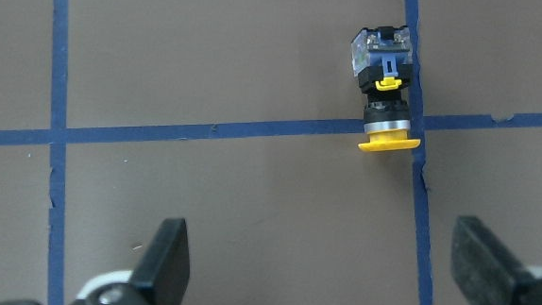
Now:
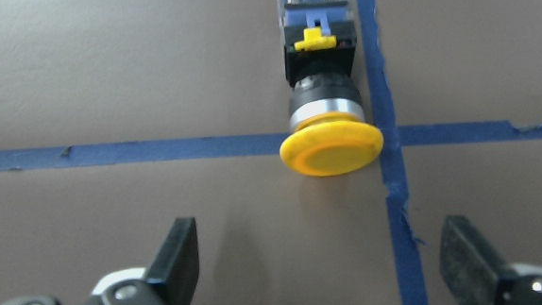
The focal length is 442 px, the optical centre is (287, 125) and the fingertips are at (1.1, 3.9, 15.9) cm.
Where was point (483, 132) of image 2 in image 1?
[475, 122]
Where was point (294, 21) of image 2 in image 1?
[373, 61]
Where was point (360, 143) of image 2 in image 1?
[408, 147]
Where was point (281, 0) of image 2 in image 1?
[363, 38]
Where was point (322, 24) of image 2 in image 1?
[392, 65]
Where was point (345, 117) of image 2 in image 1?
[401, 131]
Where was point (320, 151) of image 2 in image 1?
[385, 151]
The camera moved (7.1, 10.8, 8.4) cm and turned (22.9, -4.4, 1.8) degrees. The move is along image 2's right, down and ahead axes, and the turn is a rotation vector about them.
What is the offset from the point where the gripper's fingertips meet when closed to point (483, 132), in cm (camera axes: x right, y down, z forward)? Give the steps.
Same point in image 1: (475, 122)
Lens distortion: small
With the camera's turn undone = (475, 122) rotated by (-22.9, 4.4, -1.8) degrees = (537, 304)
Parallax in y = 304 - 132 = 172 px
Pixels from centre = 304 - 125 = 179 px
Depth = (focal length · move down - pixels from centre · move ahead) / parallax = (442 · 10.8 - 179 · 8.4) / 172 = (4773.6 - 1503.6) / 172 = 3270 / 172 = 19.0 cm
Right of the camera = (x - centre x) · depth / focal length = (483 - 287) · 19.0 / 442 = 8.4 cm
Down from the camera = (y - centre y) · depth / focal length = (132 - 125) · 19.0 / 442 = 0.3 cm
From the fingertips = (right, down, depth) - fingertips = (8.4, 0.3, 19.0) - (1.1, 3.9, 15.9) = (7.3, -3.6, 3.1) cm
Between the fingers? no
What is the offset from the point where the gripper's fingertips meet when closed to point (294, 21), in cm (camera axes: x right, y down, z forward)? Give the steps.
Same point in image 1: (373, 61)
Lens distortion: small
With the camera's turn undone = (373, 61) rotated by (-22.9, 4.4, -1.8) degrees = (412, 238)
Parallax in y = 238 - 21 = 217 px
Pixels from centre = 238 - 125 = 113 px
Depth = (focal length · move down - pixels from centre · move ahead) / parallax = (442 · 10.8 - 113 · 8.4) / 217 = (4773.6 - 949.2) / 217 = 3824.4 / 217 = 17.6 cm
Right of the camera = (x - centre x) · depth / focal length = (294 - 287) · 17.6 / 442 = 0.3 cm
Down from the camera = (y - centre y) · depth / focal length = (21 - 125) · 17.6 / 442 = -4.1 cm
From the fingertips = (right, down, depth) - fingertips = (0.3, -4.1, 17.6) - (1.1, 3.9, 15.9) = (-0.8, -8.0, 1.7) cm
Between the fingers? no
